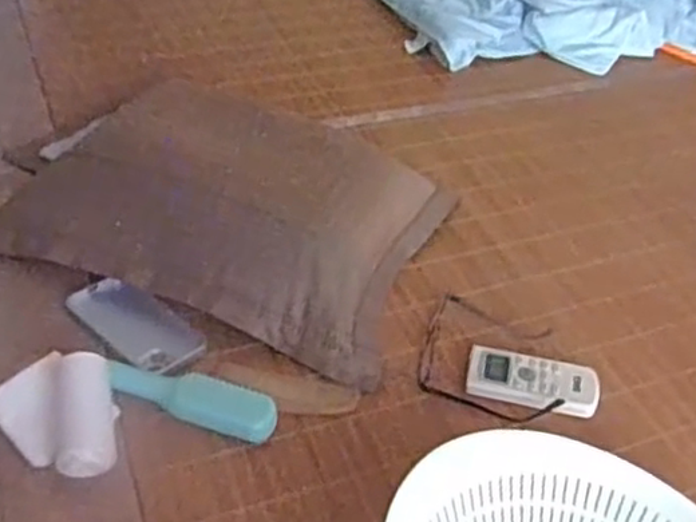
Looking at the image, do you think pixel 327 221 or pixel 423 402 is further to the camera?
pixel 327 221

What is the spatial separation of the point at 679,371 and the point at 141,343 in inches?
21.41

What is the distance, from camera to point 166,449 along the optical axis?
0.714 m

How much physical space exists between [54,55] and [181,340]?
727 millimetres

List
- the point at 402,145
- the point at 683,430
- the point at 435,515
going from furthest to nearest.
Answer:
the point at 402,145 → the point at 683,430 → the point at 435,515

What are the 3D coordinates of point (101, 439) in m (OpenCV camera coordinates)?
(-0.205, 0.149, 0.688)

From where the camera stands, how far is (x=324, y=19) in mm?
1552

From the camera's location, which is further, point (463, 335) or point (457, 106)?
point (457, 106)

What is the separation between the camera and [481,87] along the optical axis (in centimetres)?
135.6

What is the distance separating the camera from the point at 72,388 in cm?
70.7

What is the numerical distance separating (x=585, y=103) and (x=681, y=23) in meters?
0.296

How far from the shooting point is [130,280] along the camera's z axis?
2.835ft

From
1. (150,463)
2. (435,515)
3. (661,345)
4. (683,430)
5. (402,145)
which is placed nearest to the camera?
(435,515)

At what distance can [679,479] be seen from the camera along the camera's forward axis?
28.61 inches

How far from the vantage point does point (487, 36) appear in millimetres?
1418

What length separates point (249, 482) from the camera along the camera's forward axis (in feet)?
2.291

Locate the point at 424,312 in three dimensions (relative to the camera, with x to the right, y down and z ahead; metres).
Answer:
(0.081, 0.054, 0.865)

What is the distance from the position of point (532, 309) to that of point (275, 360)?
0.289 m

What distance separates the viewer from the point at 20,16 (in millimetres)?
1433

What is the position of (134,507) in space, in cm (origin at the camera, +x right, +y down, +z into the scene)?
(-17.2, 19.9, 66.7)

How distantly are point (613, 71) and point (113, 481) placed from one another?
112.2 centimetres

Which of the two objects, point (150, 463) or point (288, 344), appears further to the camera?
point (288, 344)

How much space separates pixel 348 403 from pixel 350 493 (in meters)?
0.104
